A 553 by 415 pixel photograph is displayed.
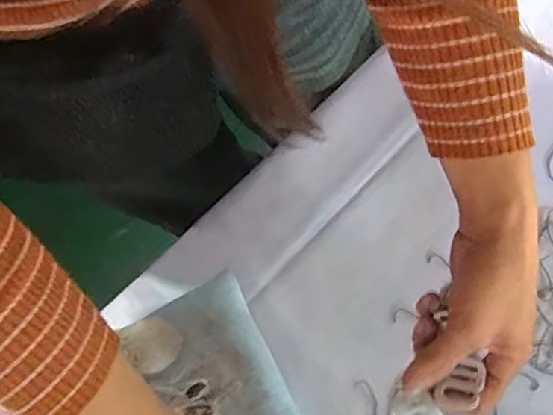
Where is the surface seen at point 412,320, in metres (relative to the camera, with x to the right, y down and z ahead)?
(0.114, 0.095, 0.470)

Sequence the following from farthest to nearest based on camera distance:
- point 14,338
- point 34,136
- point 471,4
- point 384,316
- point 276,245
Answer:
point 276,245 → point 384,316 → point 34,136 → point 14,338 → point 471,4

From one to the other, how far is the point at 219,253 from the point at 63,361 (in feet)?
0.74

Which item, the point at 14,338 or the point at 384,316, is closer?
the point at 14,338

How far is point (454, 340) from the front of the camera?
0.30 m

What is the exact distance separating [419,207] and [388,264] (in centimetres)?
5.8

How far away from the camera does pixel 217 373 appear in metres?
0.46

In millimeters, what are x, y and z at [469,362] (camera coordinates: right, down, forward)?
(113, 91, 325)

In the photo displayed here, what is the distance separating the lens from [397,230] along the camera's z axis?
1.643 ft

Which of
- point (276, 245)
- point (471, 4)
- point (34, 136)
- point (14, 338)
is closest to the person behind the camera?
point (471, 4)

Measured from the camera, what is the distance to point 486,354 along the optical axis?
321 mm

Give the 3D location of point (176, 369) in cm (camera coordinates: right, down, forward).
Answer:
(-7.7, 12.7, 46.3)

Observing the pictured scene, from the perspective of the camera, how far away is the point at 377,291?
0.49 meters

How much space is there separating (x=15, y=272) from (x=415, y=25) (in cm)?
24.4

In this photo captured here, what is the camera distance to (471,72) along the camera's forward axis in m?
0.29

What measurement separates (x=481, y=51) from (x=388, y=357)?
0.889ft

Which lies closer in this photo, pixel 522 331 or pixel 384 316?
pixel 522 331

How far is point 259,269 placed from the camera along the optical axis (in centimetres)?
52.1

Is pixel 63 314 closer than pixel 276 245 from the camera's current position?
Yes

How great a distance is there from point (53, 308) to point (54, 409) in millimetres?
52

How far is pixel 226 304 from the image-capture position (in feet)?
1.58

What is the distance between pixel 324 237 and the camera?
0.52 m

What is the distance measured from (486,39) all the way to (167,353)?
33.3 cm
